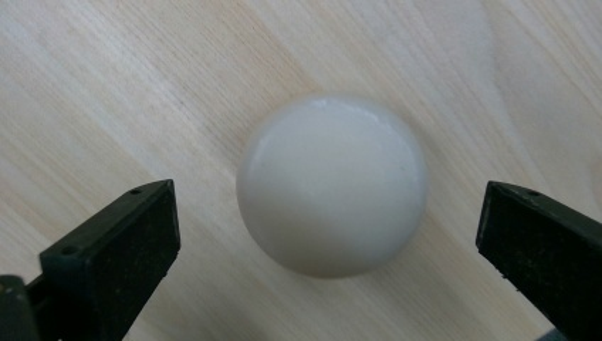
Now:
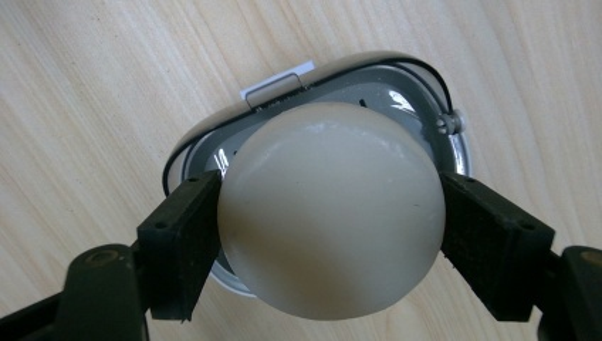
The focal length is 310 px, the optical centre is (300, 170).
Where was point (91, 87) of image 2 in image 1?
out of view
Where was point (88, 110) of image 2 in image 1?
out of view
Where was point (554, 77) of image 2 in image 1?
out of view
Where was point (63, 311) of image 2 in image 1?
on the gripper
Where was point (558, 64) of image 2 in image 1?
out of view
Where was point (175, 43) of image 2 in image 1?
out of view
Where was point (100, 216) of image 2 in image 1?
out of view
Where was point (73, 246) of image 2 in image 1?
out of view
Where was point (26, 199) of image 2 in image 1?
out of view
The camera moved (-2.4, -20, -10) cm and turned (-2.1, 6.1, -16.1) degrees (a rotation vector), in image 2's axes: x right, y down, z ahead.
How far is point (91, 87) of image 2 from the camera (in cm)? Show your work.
In image 1: out of view, so can't triangulate
Depth ≈ 17.4 cm
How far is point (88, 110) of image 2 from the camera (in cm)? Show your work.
In image 1: out of view, so can't triangulate
Depth ≈ 17.7 cm
